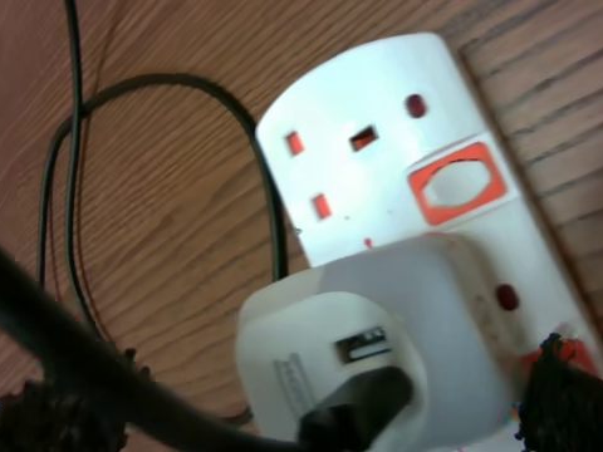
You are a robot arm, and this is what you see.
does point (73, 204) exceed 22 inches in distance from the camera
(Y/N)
N
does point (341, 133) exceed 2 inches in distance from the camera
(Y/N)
Y
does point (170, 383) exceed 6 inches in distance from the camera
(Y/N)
Y
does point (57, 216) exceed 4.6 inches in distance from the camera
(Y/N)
Y
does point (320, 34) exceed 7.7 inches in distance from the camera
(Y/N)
N
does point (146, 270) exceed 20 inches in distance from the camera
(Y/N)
N
